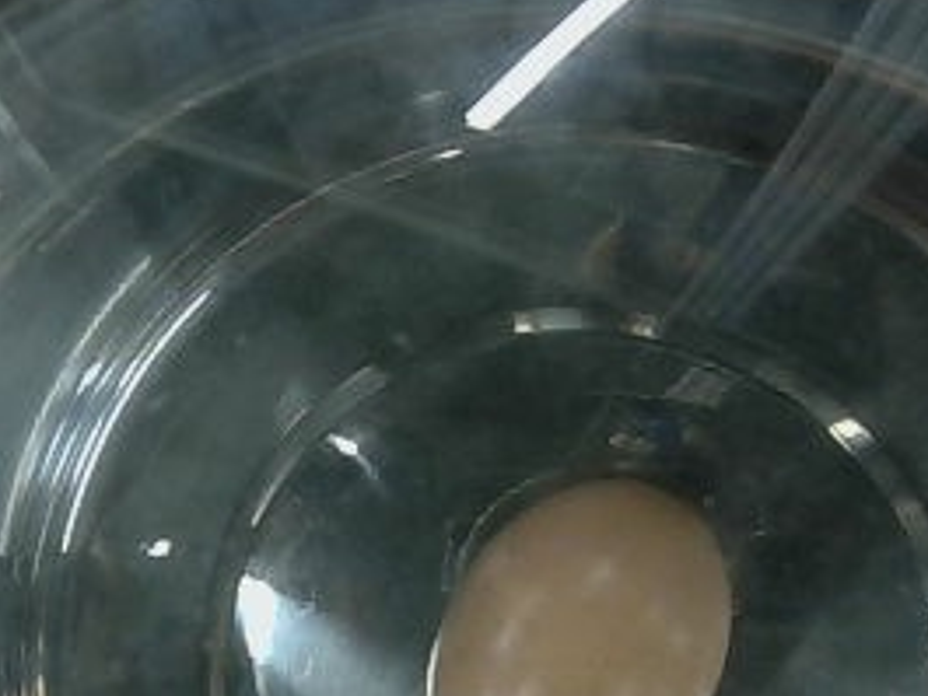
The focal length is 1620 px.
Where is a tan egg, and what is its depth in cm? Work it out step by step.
Location: (590, 610)
Edges: (464, 576), (728, 631)
Apparent size = √((728 − 464)² + (631 − 576)²) = 270 px
Real size ≈ 4.4 cm
Depth = focal length × real size / apparent size = 1620 × 4.4 / 270 = 26.4 cm
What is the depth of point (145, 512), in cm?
26.7
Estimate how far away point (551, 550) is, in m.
0.268
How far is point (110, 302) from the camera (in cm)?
23.7
